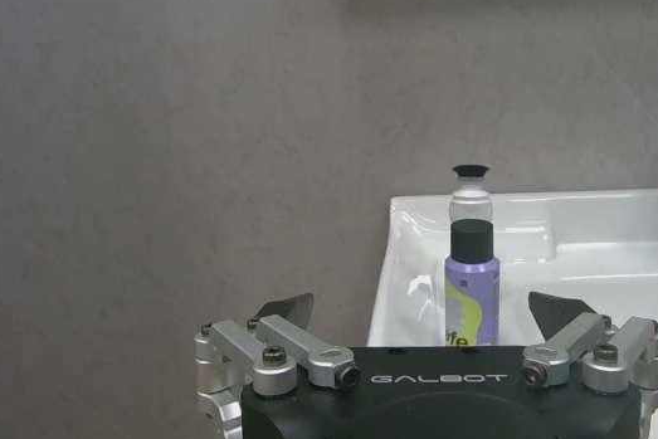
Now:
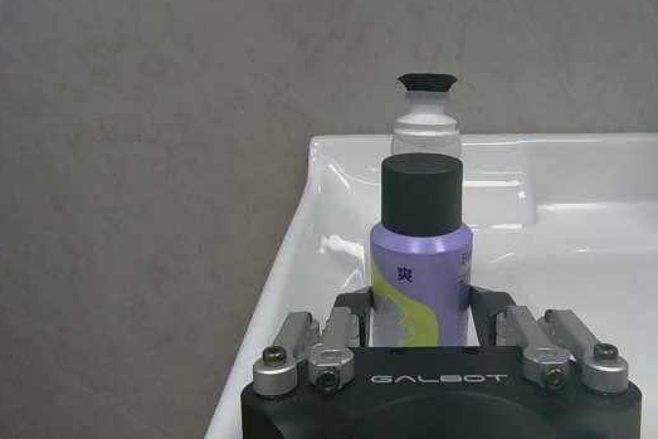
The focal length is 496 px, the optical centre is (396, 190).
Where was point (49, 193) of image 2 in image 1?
[208, 239]
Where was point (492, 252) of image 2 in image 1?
[523, 278]
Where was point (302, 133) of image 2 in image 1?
[385, 195]
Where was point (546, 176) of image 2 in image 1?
[563, 223]
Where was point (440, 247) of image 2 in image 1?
[482, 269]
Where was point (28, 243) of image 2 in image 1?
[191, 275]
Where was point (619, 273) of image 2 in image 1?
[616, 294]
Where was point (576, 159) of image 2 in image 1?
[586, 210]
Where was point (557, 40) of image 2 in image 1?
[567, 125]
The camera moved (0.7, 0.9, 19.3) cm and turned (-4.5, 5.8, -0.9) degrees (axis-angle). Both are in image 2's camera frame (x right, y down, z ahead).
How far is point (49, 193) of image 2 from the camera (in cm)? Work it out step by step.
Match in image 1: (208, 239)
Lens distortion: small
Without the rotation = (208, 239) rotated by (4.5, -5.8, 0.9) degrees = (149, 198)
Shift in x = 149 - 49 = 100 px
Pixels from centre = 149 - 396 = -247 px
Depth = (focal length × move right - pixels from centre × move ahead) / shift = (496 × 0.7 - (-247) × 19.3) / 100 = (347.2 - (-4767.1)) / 100 = 5114.3 / 100 = 51.1 cm
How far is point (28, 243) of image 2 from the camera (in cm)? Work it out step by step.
Match in image 1: (191, 275)
Lens distortion: small
Without the rotation = (191, 275) rotated by (4.5, -5.8, 0.9) degrees = (131, 235)
Shift in x = 131 - 28 = 103 px
Pixels from centre = 131 - 396 = -265 px
Depth = (focal length × move right - pixels from centre × move ahead) / shift = (496 × 0.7 - (-265) × 19.3) / 103 = (347.2 - (-5114.5)) / 103 = 5461.7 / 103 = 53.0 cm
